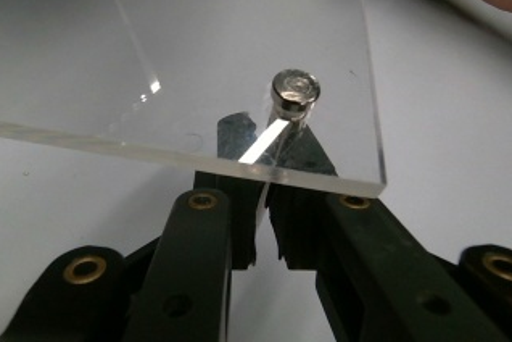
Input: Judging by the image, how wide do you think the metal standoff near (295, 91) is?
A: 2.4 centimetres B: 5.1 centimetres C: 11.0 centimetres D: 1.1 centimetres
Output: D
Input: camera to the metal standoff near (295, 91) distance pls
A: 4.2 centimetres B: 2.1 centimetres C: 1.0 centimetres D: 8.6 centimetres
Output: D
